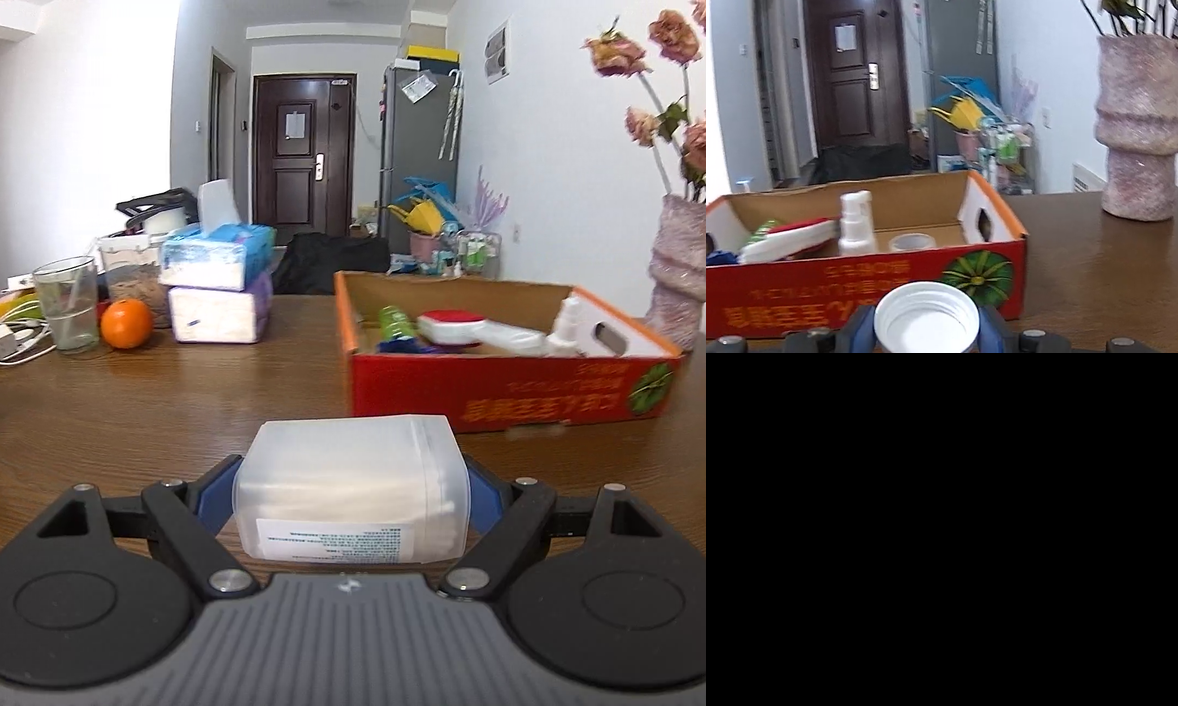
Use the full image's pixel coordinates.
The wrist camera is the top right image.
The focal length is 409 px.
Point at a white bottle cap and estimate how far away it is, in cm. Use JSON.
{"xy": [926, 327], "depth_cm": 12.8}
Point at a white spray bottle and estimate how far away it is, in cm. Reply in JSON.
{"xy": [856, 222], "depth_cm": 32.7}
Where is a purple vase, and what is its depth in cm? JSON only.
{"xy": [1142, 130], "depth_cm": 44.0}
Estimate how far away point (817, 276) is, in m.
0.287
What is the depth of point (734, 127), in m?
2.774
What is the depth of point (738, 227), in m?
0.490
